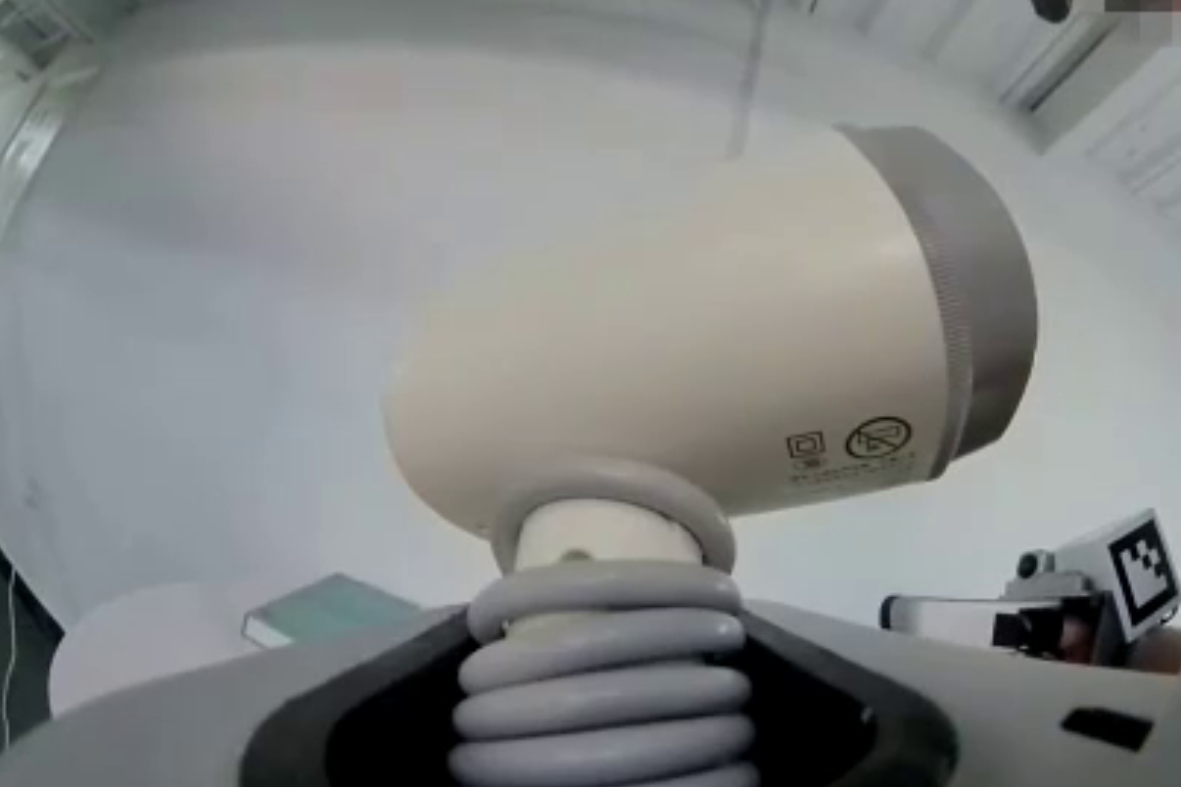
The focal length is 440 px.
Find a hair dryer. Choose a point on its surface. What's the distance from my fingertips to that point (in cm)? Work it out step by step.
Where the fingertips would meet: pixel (628, 590), depth ≈ 11.0 cm
Hair dryer: pixel (715, 371), depth ≈ 9.4 cm
Ahead = object depth - fingertip depth = 9.4 - 11.0 = -1.6 cm
Right of the fingertips ≈ 1.7 cm
Down from the fingertips ≈ -5.7 cm
Straight-line distance = sqrt(ahead^2 + right^2 + down^2) = sqrt((-1.6)^2 + 1.7^2 + (-5.7)^2) = 6.2 cm
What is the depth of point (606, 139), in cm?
97.1
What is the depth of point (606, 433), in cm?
10.0
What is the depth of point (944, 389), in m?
0.082
